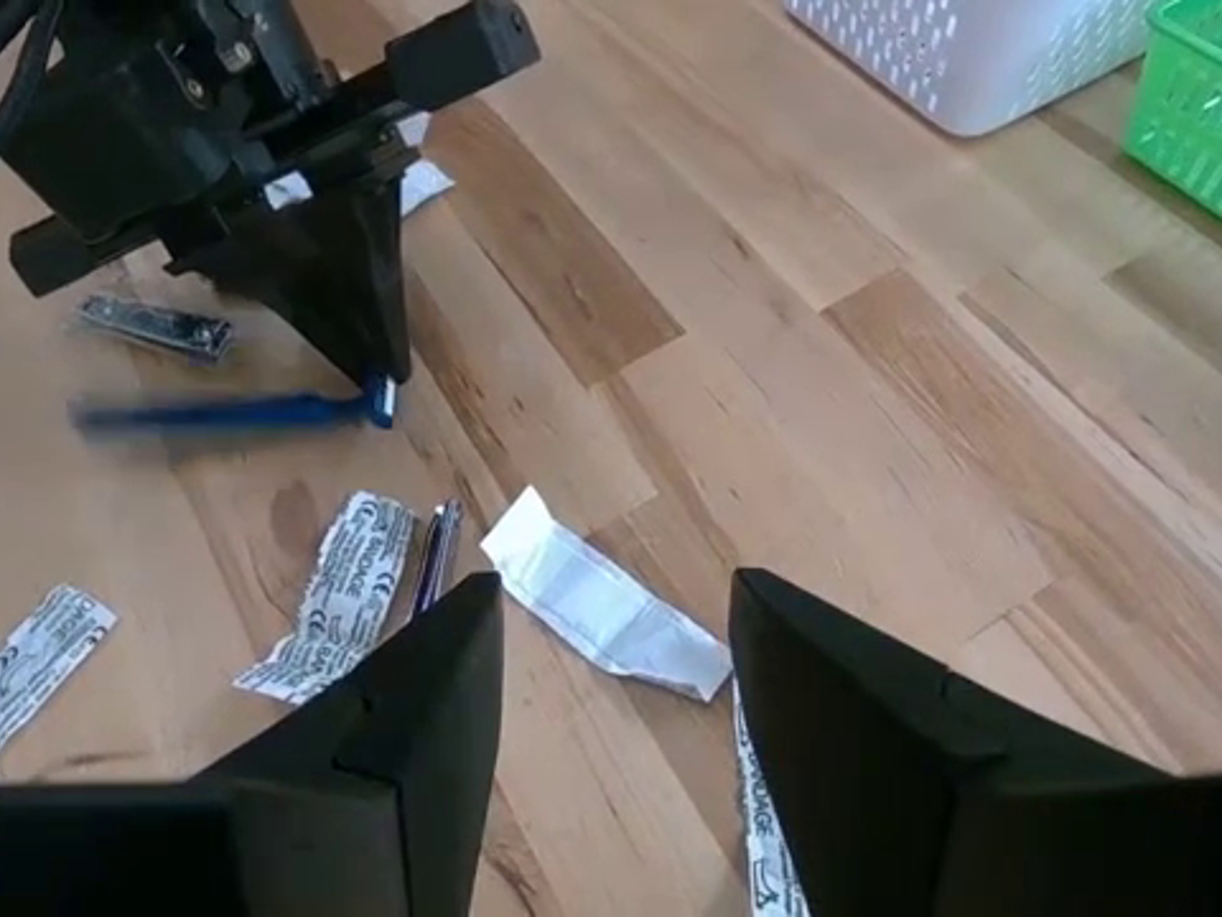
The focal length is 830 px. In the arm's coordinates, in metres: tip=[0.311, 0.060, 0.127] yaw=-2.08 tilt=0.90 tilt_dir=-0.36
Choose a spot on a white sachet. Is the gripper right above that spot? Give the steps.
White sachet: pixel (599, 599)
Where the gripper would land: (677, 777)
Error right in the image ≈ -0.020 m
Error up in the image ≈ 0.052 m
Image right, in the arm's axes = (cos(yaw), sin(yaw)) = (cos(-2.08), sin(-2.08)) = (-0.487, -0.873)
Image up, in the arm's axes = (-sin(yaw), cos(yaw)) = (0.873, -0.487)
Move = error right * image right + error up * image up = -0.020 * (-0.487, -0.873) + 0.052 * (0.873, -0.487) = (0.055, -0.008) m
Goal = tip + move = (0.311, 0.060) + (0.055, -0.008) = (0.366, 0.052) m
Length of the move = sqrt(0.055^2 + (-0.008)^2) = 0.056 m
Lined up (within 0.02 m)? 0.056 >= 0.02, so no
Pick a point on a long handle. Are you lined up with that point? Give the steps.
Long handle: pixel (207, 413)
Where the gripper would land: (677, 777)
Error right in the image ≈ -0.163 m
Error up in the image ≈ 0.129 m
Image right, in the arm's axes = (cos(yaw), sin(yaw)) = (cos(-2.08), sin(-2.08)) = (-0.487, -0.873)
Image up, in the arm's axes = (-sin(yaw), cos(yaw)) = (0.873, -0.487)
Move = error right * image right + error up * image up = -0.163 * (-0.487, -0.873) + 0.129 * (0.873, -0.487) = (0.192, 0.079) m
Goal = tip + move = (0.311, 0.060) + (0.192, 0.079) = (0.503, 0.139) m
Length of the move = sqrt(0.192^2 + 0.079^2) = 0.208 m
Lined up (within 0.02 m)? 0.208 >= 0.02, so no
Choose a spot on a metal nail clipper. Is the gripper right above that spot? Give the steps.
Metal nail clipper: pixel (156, 324)
Where the gripper would land: (677, 777)
Error right in the image ≈ -0.190 m
Error up in the image ≈ 0.168 m
Image right, in the arm's axes = (cos(yaw), sin(yaw)) = (cos(-2.08), sin(-2.08)) = (-0.487, -0.873)
Image up, in the arm's axes = (-sin(yaw), cos(yaw)) = (0.873, -0.487)
Move = error right * image right + error up * image up = -0.190 * (-0.487, -0.873) + 0.168 * (0.873, -0.487) = (0.239, 0.084) m
Goal = tip + move = (0.311, 0.060) + (0.239, 0.084) = (0.550, 0.144) m
Length of the move = sqrt(0.239^2 + 0.084^2) = 0.253 m
Lined up (within 0.02 m)? 0.253 >= 0.02, so no
